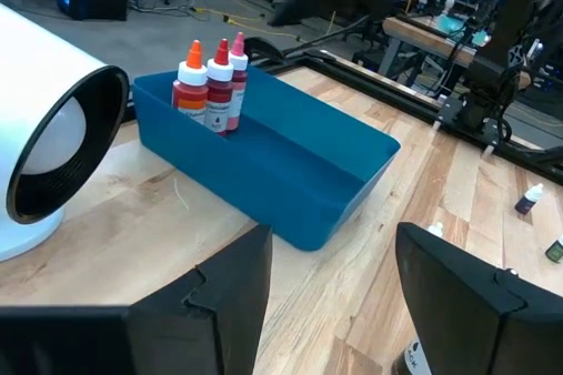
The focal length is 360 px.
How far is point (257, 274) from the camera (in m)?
0.086
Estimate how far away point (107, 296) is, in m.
0.242
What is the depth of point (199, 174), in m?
0.359
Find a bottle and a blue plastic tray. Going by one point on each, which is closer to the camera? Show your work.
Bottle: pixel (189, 95), depth ≈ 35.6 cm
Blue plastic tray: pixel (295, 168), depth ≈ 44.6 cm
Comparison: 35.6 < 44.6
Closer: bottle
